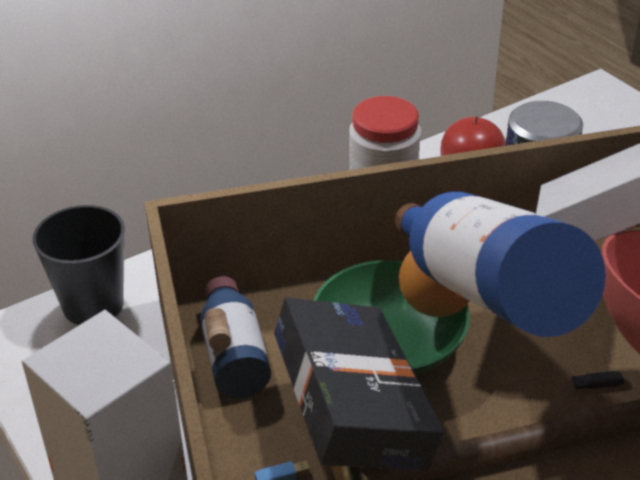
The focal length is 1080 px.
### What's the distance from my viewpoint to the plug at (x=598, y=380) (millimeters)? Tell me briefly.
Close to 941 millimetres.

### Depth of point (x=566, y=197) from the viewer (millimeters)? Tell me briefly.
It's roughly 900 millimetres from the lens.

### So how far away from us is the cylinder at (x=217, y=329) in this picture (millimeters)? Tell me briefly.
I'd estimate 909 millimetres.

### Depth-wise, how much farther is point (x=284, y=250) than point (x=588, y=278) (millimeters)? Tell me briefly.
Roughly 319 millimetres.

